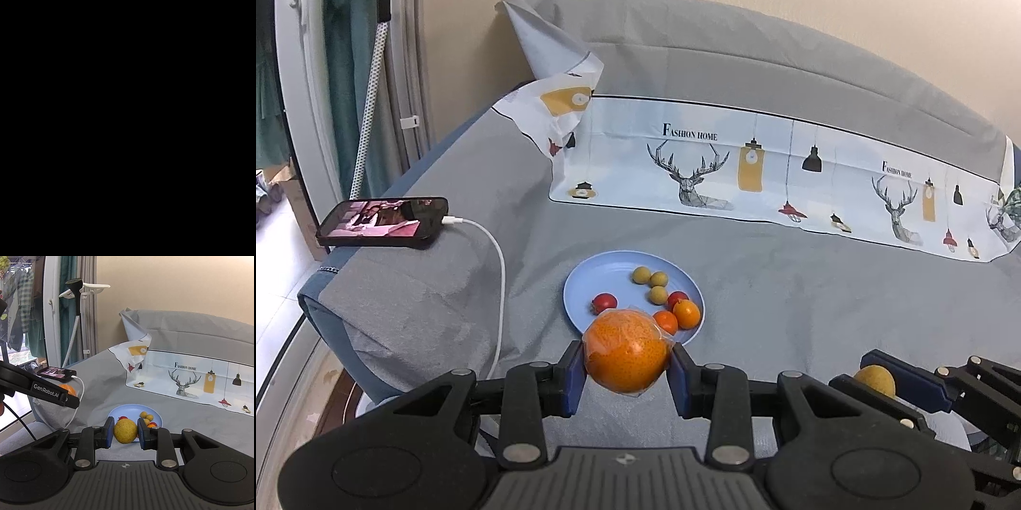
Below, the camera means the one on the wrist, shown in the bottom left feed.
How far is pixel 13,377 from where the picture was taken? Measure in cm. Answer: 9.1 cm
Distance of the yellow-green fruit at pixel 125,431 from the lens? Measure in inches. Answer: 4.7 in
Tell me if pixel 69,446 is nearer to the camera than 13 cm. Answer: yep
